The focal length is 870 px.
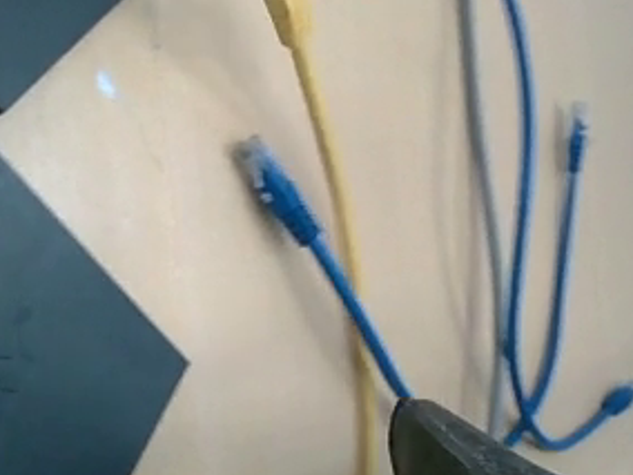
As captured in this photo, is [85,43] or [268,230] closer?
[85,43]

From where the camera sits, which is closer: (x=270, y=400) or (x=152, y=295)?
(x=152, y=295)

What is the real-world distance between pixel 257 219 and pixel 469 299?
164 millimetres

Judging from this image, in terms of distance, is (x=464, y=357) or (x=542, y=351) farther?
(x=542, y=351)

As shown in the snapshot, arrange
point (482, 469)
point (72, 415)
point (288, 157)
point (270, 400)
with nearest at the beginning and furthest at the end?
point (482, 469) → point (72, 415) → point (270, 400) → point (288, 157)

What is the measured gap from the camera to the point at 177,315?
10.92 inches

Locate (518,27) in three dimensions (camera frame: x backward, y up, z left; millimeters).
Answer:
(-470, 105, -101)

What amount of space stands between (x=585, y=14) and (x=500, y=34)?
0.489 ft

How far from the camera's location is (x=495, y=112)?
48.7 cm

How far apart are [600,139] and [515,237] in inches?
7.24

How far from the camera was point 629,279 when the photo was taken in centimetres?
64.3

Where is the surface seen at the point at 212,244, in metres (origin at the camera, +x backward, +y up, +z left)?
(-0.296, -0.002, 0.036)

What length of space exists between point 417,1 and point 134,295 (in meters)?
0.236

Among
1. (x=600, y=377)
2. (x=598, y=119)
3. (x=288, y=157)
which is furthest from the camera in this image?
(x=598, y=119)

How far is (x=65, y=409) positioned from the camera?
0.686 ft

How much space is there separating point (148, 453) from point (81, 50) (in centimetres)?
12.3

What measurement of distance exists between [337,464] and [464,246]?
0.490 ft

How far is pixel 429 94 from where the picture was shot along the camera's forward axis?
43.1 cm

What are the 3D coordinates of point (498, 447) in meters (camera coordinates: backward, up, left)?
(-0.120, -0.028, -0.024)

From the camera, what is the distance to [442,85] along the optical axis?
17.51 inches

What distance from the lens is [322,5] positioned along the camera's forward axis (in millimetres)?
366

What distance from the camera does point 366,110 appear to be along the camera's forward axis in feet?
1.262

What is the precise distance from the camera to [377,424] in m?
0.364
